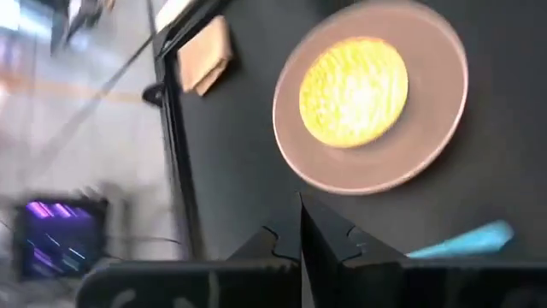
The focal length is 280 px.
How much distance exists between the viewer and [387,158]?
11.53 inches

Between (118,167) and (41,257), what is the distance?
0.888 metres

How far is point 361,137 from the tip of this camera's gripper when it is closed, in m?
0.192

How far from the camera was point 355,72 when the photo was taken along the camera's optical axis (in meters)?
0.305

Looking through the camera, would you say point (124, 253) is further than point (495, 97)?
Yes

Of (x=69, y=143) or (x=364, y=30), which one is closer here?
(x=364, y=30)

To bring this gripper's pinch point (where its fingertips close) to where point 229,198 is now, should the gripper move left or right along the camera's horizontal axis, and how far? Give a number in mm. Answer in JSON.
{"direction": "left", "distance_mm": 86}

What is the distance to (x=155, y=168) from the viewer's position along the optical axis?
6.968 ft

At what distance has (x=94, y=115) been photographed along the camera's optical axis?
2.995 meters

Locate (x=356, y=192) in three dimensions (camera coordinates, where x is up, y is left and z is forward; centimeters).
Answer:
(-3.7, -8.3, 28.2)

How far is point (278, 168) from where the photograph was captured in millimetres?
408

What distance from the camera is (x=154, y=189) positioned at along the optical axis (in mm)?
2093

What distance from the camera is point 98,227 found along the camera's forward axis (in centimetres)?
206.7

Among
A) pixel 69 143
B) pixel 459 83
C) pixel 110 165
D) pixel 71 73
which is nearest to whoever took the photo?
pixel 459 83

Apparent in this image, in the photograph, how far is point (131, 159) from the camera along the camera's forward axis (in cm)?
237.5

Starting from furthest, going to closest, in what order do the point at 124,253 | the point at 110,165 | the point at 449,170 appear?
the point at 110,165 > the point at 124,253 > the point at 449,170

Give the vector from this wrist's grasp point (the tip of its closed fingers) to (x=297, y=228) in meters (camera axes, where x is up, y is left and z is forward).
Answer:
(0.000, 0.004, -0.036)

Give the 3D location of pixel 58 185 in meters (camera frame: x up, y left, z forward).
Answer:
(-0.343, 2.604, 3.282)

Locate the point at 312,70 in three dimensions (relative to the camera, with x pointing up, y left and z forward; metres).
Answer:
(0.104, -0.044, 0.334)

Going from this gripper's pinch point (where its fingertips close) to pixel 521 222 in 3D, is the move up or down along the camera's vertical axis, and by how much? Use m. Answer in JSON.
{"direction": "down", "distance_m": 0.039}

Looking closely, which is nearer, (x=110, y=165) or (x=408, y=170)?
(x=408, y=170)

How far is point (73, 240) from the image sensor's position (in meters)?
1.942

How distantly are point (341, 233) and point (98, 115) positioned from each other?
11.334ft

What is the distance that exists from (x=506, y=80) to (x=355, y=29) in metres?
0.161

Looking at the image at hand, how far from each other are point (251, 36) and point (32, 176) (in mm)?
4876

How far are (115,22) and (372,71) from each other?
3651mm

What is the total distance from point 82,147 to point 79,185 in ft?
1.383
